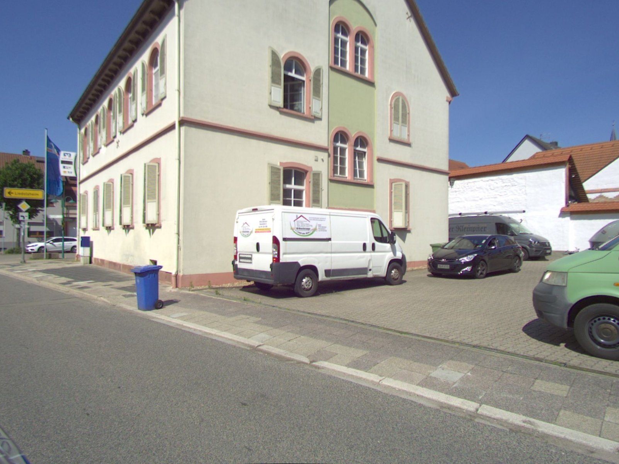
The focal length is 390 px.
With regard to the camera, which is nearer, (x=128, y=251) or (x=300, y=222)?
(x=300, y=222)

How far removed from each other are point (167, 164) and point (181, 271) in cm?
322

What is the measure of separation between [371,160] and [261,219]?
762 centimetres

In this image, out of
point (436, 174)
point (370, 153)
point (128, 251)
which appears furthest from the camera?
point (436, 174)

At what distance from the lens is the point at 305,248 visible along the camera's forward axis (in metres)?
9.37

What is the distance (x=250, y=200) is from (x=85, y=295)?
17.0 ft

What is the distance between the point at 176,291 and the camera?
10223 mm

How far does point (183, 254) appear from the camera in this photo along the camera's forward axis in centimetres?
1032

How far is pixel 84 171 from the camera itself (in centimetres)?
2097

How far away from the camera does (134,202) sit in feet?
44.8

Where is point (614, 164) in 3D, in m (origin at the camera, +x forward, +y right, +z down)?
(32.74, 24.91, -5.39)

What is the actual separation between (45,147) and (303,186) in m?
20.8

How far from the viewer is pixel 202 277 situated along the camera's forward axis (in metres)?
10.7

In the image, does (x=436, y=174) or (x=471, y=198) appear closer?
(x=436, y=174)

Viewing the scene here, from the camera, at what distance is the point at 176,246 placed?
10.4m

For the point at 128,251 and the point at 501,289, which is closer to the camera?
the point at 501,289

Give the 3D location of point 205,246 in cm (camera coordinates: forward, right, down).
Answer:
(1074, -294, 39)

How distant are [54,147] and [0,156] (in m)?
20.4

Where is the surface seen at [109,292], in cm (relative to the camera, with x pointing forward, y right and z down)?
(1020, -542, 159)

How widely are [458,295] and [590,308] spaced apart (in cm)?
456

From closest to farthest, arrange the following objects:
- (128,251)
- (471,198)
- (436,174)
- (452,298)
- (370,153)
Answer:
(452,298) → (128,251) → (370,153) → (436,174) → (471,198)

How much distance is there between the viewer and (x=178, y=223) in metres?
10.5

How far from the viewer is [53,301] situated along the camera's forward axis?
370 inches
